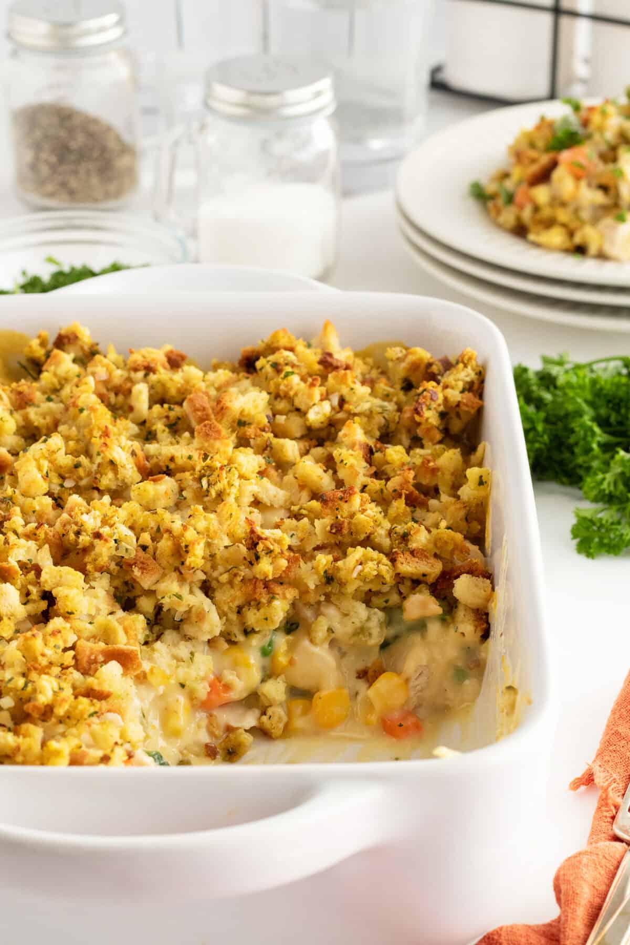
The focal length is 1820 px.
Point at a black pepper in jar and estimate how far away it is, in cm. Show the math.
Position in the image: (71, 156)
Edges: (13, 132), (135, 184)
Apparent span = sqrt((135 - 13)^2 + (184 - 132)^2) = 133 px
Real span: about 5.8 cm
Distance from the camera = focal length * real span / apparent span = 1820 * 5.8 / 133 = 79.4 cm
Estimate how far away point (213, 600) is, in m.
0.498
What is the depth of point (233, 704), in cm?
49.6
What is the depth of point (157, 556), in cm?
49.9
